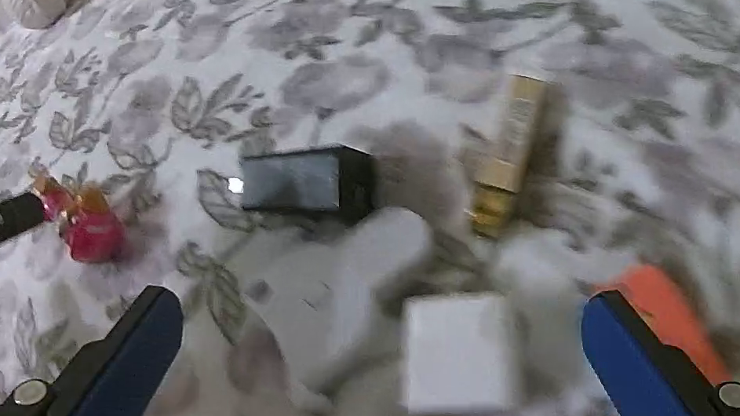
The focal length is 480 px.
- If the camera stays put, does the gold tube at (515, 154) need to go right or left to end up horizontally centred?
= left
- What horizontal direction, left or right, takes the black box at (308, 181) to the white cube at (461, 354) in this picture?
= right
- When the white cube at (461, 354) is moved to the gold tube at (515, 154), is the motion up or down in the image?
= up
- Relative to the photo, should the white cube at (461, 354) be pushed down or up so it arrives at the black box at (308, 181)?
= up
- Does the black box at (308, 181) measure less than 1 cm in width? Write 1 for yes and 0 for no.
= 0
